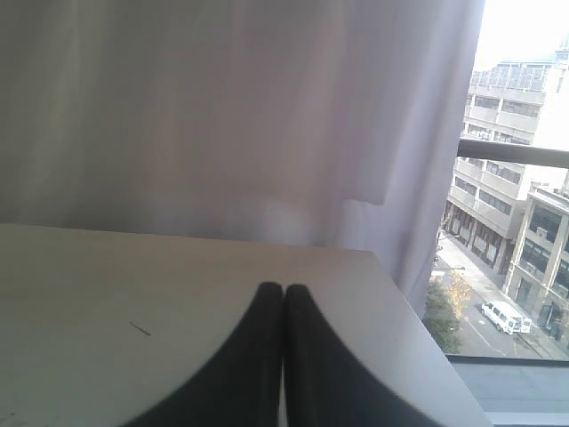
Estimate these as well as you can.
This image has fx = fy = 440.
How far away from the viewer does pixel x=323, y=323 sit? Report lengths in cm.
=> Its depth is about 9.2 cm.
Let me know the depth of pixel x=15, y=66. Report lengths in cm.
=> About 66.2 cm from the camera.
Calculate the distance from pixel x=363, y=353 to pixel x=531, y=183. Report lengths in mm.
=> About 1167 mm, straight-line.
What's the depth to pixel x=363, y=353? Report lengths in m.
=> Close to 0.484 m.
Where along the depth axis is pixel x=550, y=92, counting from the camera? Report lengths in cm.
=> Estimated at 106.4 cm.
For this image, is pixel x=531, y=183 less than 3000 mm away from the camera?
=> yes
